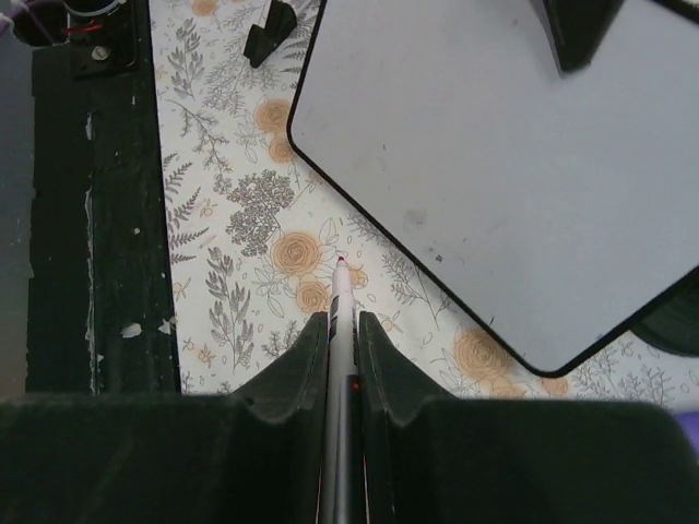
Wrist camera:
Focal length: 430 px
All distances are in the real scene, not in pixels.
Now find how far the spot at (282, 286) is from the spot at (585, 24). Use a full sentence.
From the spot at (585, 24) to the spot at (282, 286) it is 0.264m.
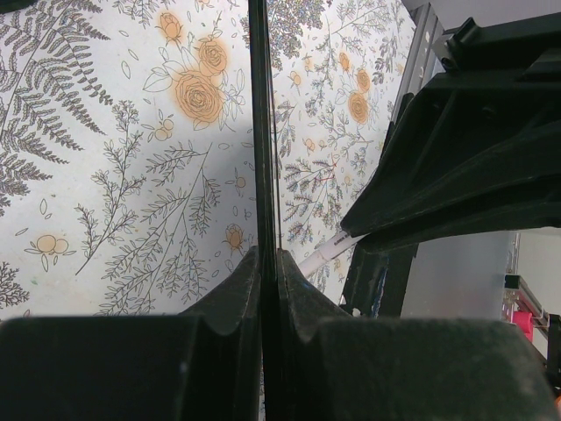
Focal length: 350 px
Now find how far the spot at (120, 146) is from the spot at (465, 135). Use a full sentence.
From the spot at (465, 135) to the spot at (120, 146) it is 0.207m.
